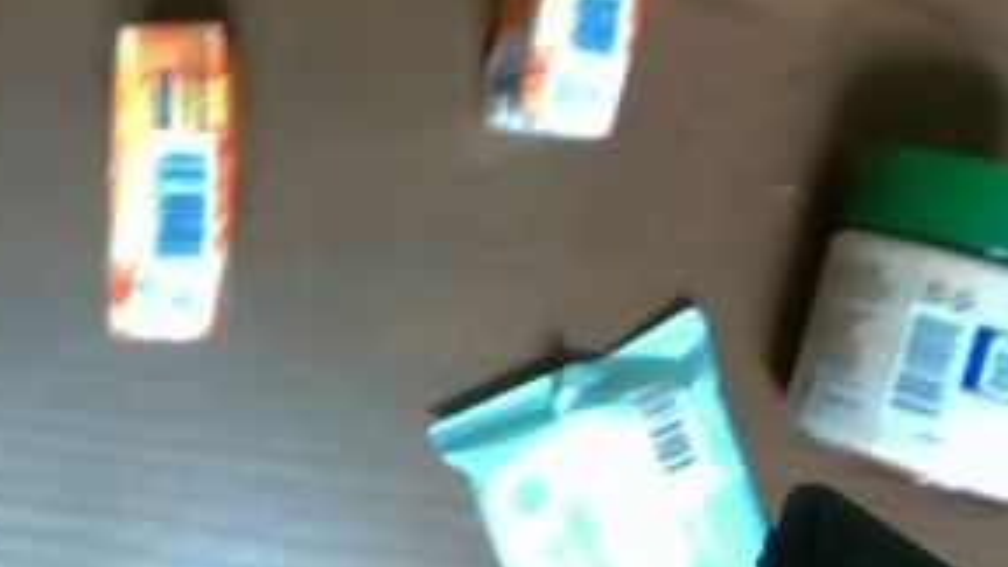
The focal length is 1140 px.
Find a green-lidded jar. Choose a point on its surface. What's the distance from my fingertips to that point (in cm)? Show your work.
Where the fingertips would meet: at (336, 547), depth ≈ 9.5 cm
Green-lidded jar: at (943, 358), depth ≈ 28.5 cm
Ahead = object depth - fingertip depth = 28.5 - 9.5 = 19.0 cm
Right of the fingertips ≈ 15.1 cm
Down from the fingertips ≈ 2.0 cm
Straight-line distance = √(ahead² + right² + down²) = √(19.0² + 15.1² + 2.0²) = 24.4 cm
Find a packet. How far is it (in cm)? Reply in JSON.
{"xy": [600, 456], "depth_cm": 31.7}
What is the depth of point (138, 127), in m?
0.266
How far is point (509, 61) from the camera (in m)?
0.299
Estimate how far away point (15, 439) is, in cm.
31.5
